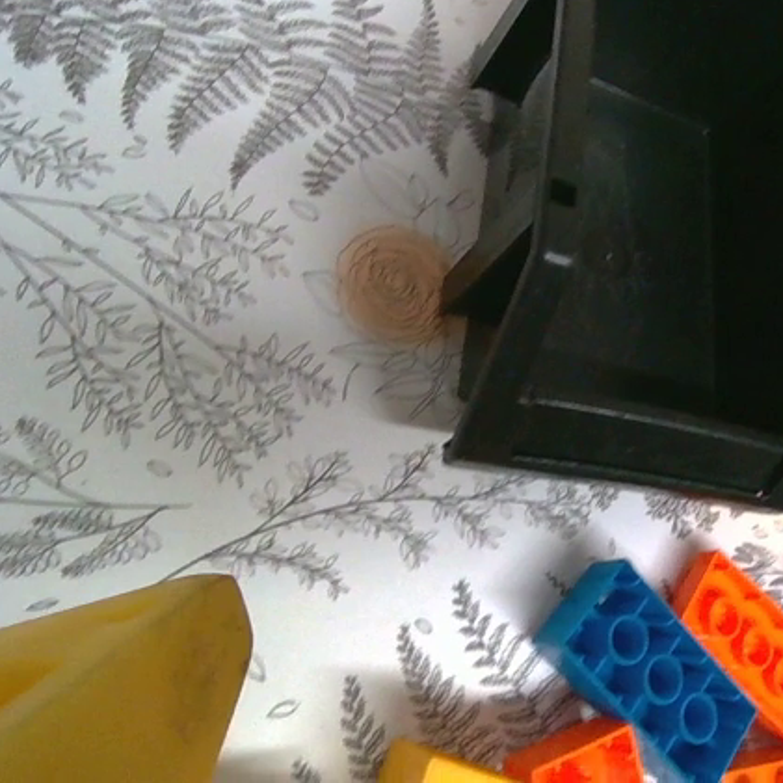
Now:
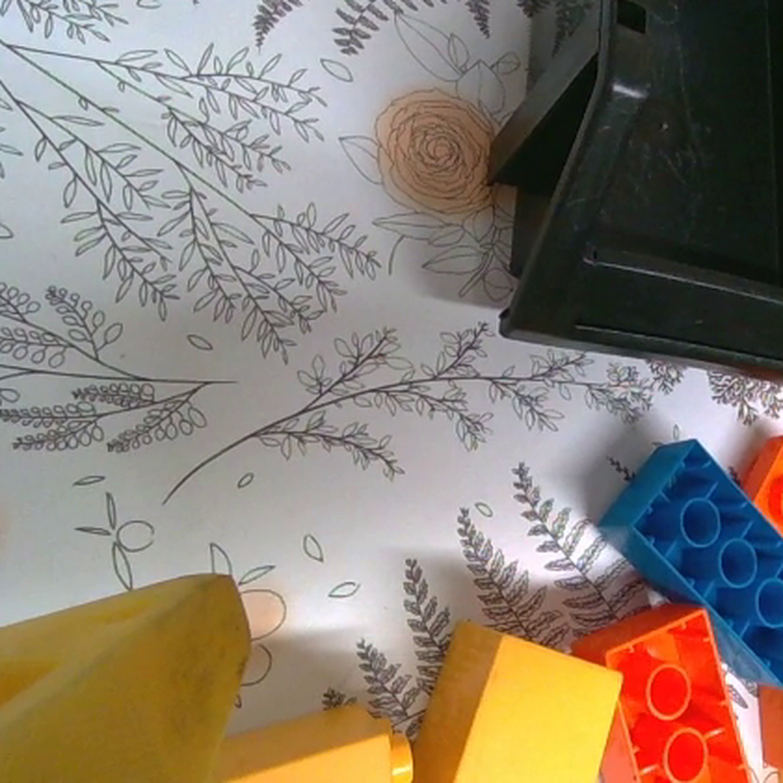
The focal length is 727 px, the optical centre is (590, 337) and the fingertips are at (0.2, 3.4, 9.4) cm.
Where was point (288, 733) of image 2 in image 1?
out of view
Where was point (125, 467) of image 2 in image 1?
[78, 591]
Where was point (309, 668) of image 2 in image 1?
out of view
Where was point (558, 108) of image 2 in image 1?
[503, 259]
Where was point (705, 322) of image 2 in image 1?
[635, 450]
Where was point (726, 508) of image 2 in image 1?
[655, 624]
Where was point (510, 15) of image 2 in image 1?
[468, 156]
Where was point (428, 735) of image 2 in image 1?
out of view
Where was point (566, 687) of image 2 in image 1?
out of view
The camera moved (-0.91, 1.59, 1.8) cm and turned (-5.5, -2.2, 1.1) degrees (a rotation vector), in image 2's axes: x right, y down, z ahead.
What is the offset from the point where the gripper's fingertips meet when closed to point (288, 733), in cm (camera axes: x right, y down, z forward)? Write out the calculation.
In image 1: out of view, so can't triangulate
Estimated depth ≈ 14.9 cm
Right of the camera = (x − centre x) × depth / focal length = (288 − 590) × 14.9 / 727 = -6.2 cm
Down from the camera = (y − centre y) × depth / focal length = (733 − 337) × 14.9 / 727 = 8.1 cm
Offset = (right, down, depth) − fingertips = (-6.2, 8.1, 14.9) − (0.2, 3.4, 9.4) = (-6.4, 4.7, 5.5) cm
If I closed now, would that point be between the fingertips? no
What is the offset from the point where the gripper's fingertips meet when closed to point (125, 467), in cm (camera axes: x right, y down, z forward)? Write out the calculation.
In image 1: (78, 591)
Lens distortion: small
Without the rotation = (78, 591) rotated by (5.5, 2.2, -1.1) degrees = (136, 519)
Parallax in y = 519 − 467 = 52 px
Pixels from centre = 519 − 337 = 182 px
Depth = (focal length × move down − pixels from centre × move ahead) / parallax = (727 × 1.59 − 182 × 1.8) / 52 = (1155.93 − 327.6) / 52 = 828.33 / 52 = 15.9 cm
Right of the camera ≈ -10.3 cm
Down from the camera ≈ 2.9 cm
Offset = (right, down, depth) − fingertips = (-10.3, 2.9, 15.9) − (0.2, 3.4, 9.4) = (-10.5, -0.5, 6.5) cm
If I closed now, would that point be between the fingertips? no
